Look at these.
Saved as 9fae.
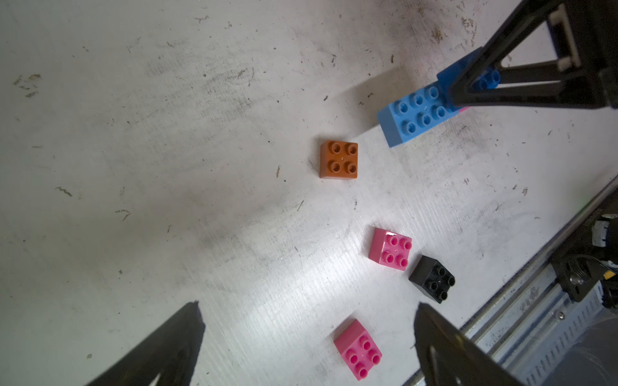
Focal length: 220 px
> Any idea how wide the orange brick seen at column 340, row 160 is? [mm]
35 mm
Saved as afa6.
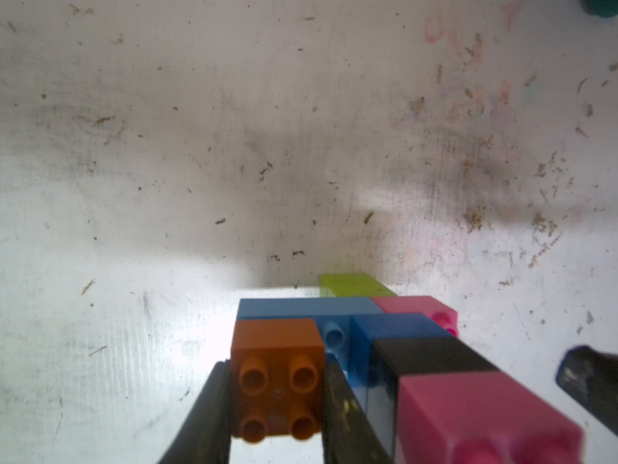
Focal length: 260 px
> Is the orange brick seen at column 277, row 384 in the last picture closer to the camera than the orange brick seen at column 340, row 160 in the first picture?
Yes
